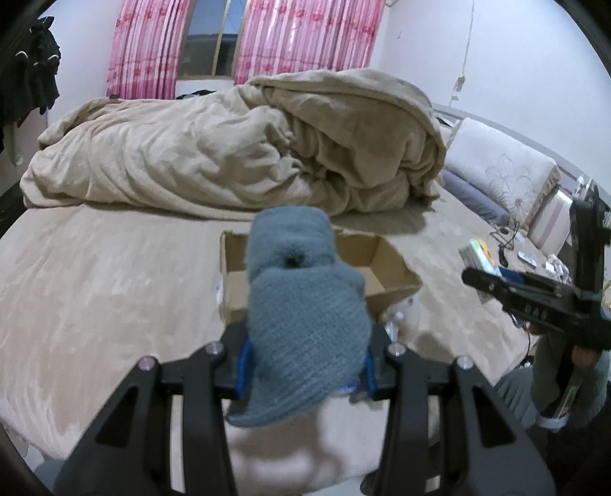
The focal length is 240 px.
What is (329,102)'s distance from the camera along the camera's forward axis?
36.6cm

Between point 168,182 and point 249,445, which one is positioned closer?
point 249,445

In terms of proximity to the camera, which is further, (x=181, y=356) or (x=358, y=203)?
(x=358, y=203)

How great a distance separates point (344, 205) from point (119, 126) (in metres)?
0.588

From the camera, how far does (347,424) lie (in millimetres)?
193

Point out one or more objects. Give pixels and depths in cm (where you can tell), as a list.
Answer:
- bed (96, 287)
- open cardboard box (386, 267): 36.7 cm

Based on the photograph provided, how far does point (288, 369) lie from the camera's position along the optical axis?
7.8 centimetres

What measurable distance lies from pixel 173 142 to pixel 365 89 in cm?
37.3

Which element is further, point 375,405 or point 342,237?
point 342,237

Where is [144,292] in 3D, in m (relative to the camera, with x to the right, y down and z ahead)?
(-0.215, 0.060, 0.258)

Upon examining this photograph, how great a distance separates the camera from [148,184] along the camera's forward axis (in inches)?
14.91

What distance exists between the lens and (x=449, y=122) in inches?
53.26

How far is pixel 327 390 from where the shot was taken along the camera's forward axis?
0.075 m

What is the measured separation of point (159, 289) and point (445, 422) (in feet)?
1.072

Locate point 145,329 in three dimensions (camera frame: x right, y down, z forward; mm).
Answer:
(-185, 96, 215)

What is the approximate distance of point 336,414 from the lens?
0.200 m

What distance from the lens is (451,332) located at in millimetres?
309

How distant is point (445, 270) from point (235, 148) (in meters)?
0.502
